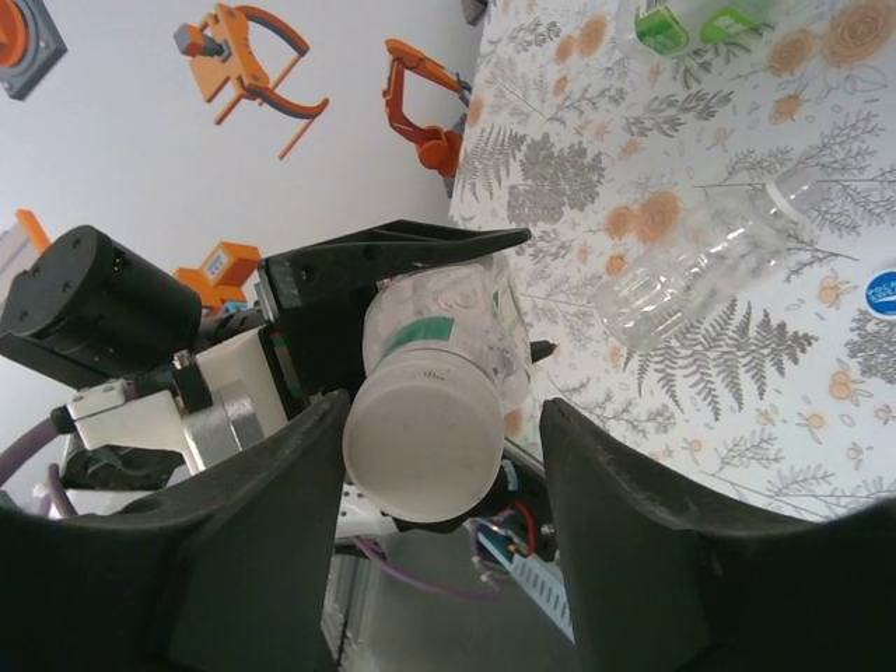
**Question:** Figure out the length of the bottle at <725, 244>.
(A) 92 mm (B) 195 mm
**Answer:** (B) 195 mm

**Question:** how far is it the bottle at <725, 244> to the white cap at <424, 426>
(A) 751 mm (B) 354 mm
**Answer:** (B) 354 mm

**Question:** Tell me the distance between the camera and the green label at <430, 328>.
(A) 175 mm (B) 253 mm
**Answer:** (A) 175 mm

